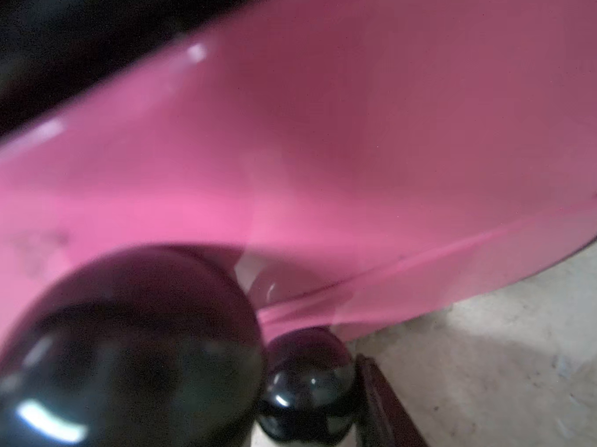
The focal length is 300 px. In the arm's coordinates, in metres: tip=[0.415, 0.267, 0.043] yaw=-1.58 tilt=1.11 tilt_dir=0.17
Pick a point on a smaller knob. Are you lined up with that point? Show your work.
Smaller knob: at (307, 399)
Spot straight below the gripper: (306, 377)
Offset right in the image ≈ 0.005 m
Offset up in the image ≈ -0.007 m
Image right, in the arm's axes = (cos(yaw), sin(yaw)) = (cos(-1.58), sin(-1.58)) = (-0.009, -1.000)
Image up, in the arm's axes = (-sin(yaw), cos(yaw)) = (1.000, -0.009)
Move = offset right · image right + offset up · image up = 0.005 · (-0.009, -1.000) + (-0.007) · (1.000, -0.009) = (-0.007, -0.005) m
New position = tip + move = (0.415, 0.267) + (-0.007, -0.005) = (0.408, 0.262) m
Distance to move = √((-0.007)² + (-0.005)²) = 0.009 m
Lined up (within 0.02 m)? 0.009 < 0.02, so yes
